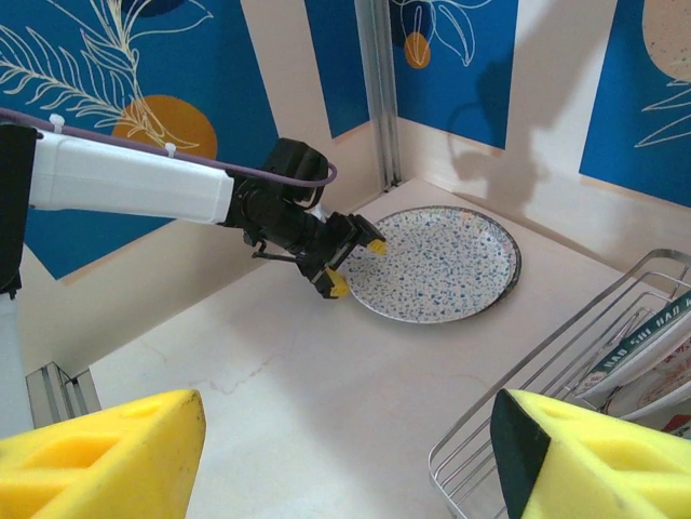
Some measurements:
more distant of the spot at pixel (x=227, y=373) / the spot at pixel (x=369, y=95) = The spot at pixel (x=369, y=95)
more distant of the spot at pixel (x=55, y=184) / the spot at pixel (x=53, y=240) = The spot at pixel (x=53, y=240)
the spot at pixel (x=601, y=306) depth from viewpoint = 58.0 centimetres
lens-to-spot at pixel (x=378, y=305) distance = 61.4 centimetres
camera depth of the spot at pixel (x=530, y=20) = 55.2 centimetres
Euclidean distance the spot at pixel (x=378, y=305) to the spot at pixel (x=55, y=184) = 42.1 centimetres
